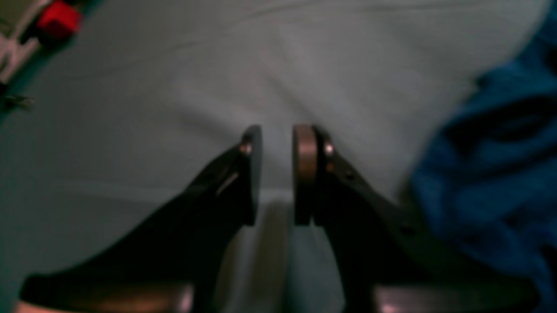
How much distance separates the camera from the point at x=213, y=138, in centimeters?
17.5 cm.
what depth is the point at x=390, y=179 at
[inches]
5.0 in.
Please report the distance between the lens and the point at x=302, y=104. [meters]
0.157 m.
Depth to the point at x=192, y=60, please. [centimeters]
20.2 cm.
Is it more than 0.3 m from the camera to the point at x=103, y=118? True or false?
False.
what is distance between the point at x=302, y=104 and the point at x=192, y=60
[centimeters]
11.2 cm.
